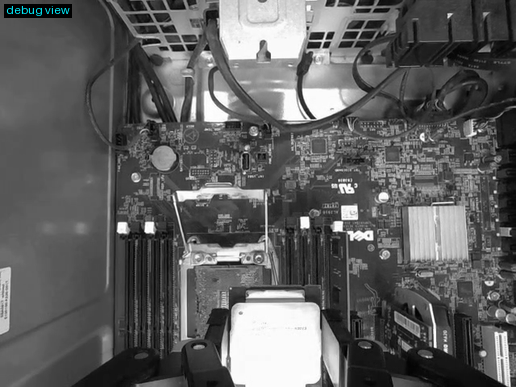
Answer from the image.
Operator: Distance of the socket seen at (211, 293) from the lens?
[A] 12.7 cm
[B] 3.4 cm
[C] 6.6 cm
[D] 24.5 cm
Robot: [D] 24.5 cm
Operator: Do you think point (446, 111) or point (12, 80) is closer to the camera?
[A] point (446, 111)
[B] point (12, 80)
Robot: [B] point (12, 80)
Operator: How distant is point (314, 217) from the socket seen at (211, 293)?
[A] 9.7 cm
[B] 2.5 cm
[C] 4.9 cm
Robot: [A] 9.7 cm
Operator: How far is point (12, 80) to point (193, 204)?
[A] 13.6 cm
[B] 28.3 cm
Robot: [A] 13.6 cm
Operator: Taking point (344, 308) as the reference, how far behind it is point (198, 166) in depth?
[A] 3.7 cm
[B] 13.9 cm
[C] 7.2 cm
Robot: [A] 3.7 cm
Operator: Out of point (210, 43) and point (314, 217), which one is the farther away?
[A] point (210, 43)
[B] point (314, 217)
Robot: [B] point (314, 217)
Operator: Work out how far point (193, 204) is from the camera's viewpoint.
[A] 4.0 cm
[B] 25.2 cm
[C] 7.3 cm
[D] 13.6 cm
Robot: [B] 25.2 cm
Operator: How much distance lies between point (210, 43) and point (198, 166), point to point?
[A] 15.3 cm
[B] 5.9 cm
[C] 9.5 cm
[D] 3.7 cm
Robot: [C] 9.5 cm
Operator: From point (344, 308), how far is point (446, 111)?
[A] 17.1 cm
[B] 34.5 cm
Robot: [A] 17.1 cm
